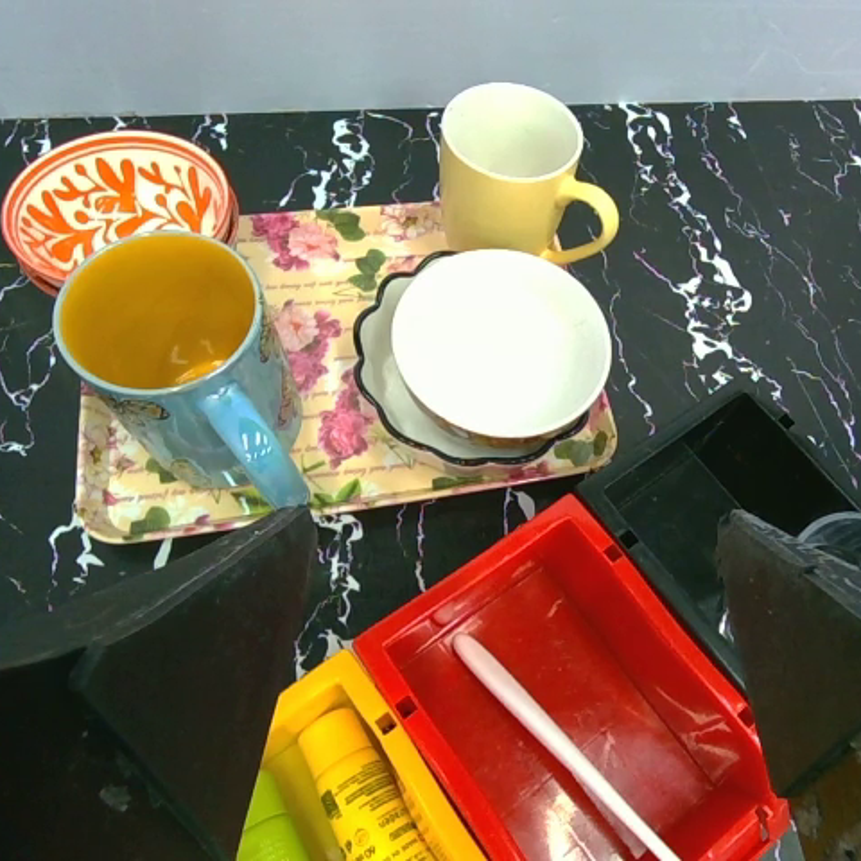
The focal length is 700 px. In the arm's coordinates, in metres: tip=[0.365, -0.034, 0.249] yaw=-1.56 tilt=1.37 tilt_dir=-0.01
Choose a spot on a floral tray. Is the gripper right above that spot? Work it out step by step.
Floral tray: at (321, 264)
Where the gripper would land: (459, 695)
Error right in the picture ≈ -0.106 m
Error up in the picture ≈ 0.265 m
Picture right, in the arm's axes = (cos(yaw), sin(yaw)) = (cos(-1.56), sin(-1.56)) = (0.011, -1.000)
Picture up, in the arm's axes = (-sin(yaw), cos(yaw)) = (1.000, 0.011)
Move = error right · picture right + error up · picture up = -0.106 · (0.011, -1.000) + 0.265 · (1.000, 0.011) = (0.264, 0.109) m
New position = tip + move = (0.365, -0.034) + (0.264, 0.109) = (0.629, 0.075) m
Distance to move = √(0.264² + 0.109²) = 0.286 m
Lined up (within 0.02 m)? 0.286 ≥ 0.02, so no
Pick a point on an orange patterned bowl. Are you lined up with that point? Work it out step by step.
Orange patterned bowl: at (110, 187)
Where the gripper would land: (459, 695)
Error right in the picture ≈ -0.225 m
Error up in the picture ≈ 0.270 m
Picture right, in the arm's axes = (cos(yaw), sin(yaw)) = (cos(-1.56), sin(-1.56)) = (0.011, -1.000)
Picture up, in the arm's axes = (-sin(yaw), cos(yaw)) = (1.000, 0.011)
Move = error right · picture right + error up · picture up = -0.225 · (0.011, -1.000) + 0.270 · (1.000, 0.011) = (0.268, 0.228) m
New position = tip + move = (0.365, -0.034) + (0.268, 0.228) = (0.633, 0.194) m
Distance to move = √(0.268² + 0.228²) = 0.352 m
Lined up (within 0.02 m)? 0.352 ≥ 0.02, so no
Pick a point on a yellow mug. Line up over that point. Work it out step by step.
Yellow mug: at (512, 139)
Where the gripper would land: (459, 695)
Error right in the picture ≈ 0.010 m
Error up in the picture ≈ 0.305 m
Picture right, in the arm's axes = (cos(yaw), sin(yaw)) = (cos(-1.56), sin(-1.56)) = (0.011, -1.000)
Picture up, in the arm's axes = (-sin(yaw), cos(yaw)) = (1.000, 0.011)
Move = error right · picture right + error up · picture up = 0.010 · (0.011, -1.000) + 0.305 · (1.000, 0.011) = (0.305, -0.007) m
New position = tip + move = (0.365, -0.034) + (0.305, -0.007) = (0.670, -0.041) m
Distance to move = √(0.305² + (-0.007)²) = 0.305 m
Already lined up (within 0.02 m)? 0.305 ≥ 0.02, so no
